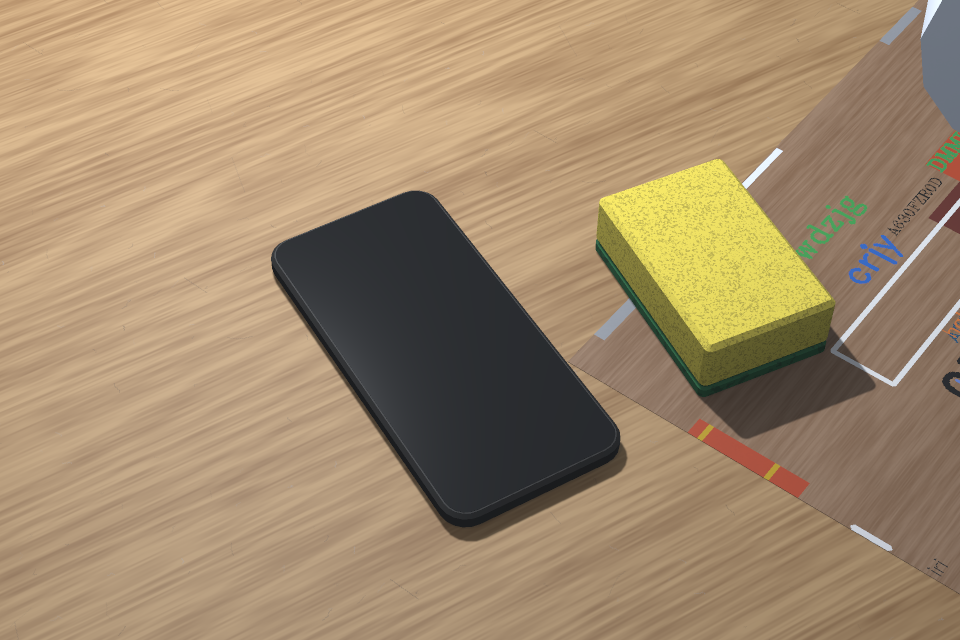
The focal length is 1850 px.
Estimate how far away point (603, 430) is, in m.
0.687
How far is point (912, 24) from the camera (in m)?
0.852
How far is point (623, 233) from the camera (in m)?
0.724
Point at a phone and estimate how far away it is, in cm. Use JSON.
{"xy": [444, 358], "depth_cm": 70.9}
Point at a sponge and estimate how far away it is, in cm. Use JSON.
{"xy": [713, 277], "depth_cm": 70.8}
